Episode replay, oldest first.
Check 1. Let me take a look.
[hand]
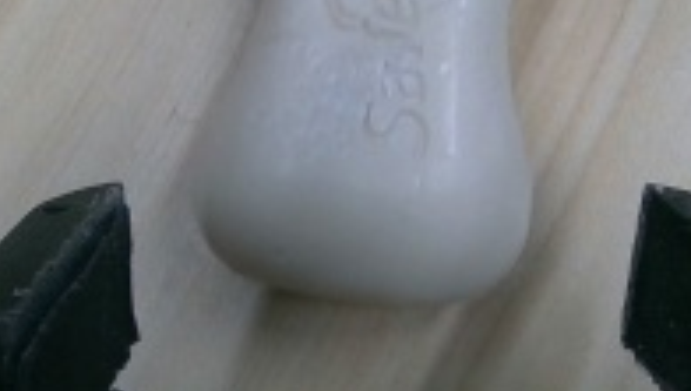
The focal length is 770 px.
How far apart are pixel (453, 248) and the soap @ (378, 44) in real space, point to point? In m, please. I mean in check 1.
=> 0.031 meters
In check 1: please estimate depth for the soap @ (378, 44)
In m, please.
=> 0.109 meters
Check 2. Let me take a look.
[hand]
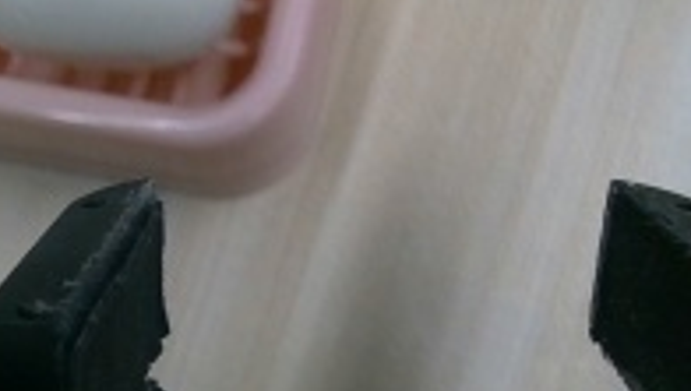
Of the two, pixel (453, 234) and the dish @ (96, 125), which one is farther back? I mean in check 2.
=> Pixel (453, 234)
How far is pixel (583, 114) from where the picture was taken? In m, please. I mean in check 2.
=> 0.170 meters
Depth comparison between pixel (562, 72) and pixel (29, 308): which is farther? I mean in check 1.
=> Pixel (562, 72)
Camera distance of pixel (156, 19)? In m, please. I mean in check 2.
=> 0.131 meters
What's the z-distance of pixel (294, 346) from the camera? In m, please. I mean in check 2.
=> 0.157 meters
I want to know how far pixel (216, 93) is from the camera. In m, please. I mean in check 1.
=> 0.142 meters
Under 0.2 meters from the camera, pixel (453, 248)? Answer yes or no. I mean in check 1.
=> Yes
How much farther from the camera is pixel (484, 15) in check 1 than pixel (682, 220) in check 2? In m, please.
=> 0.026 meters
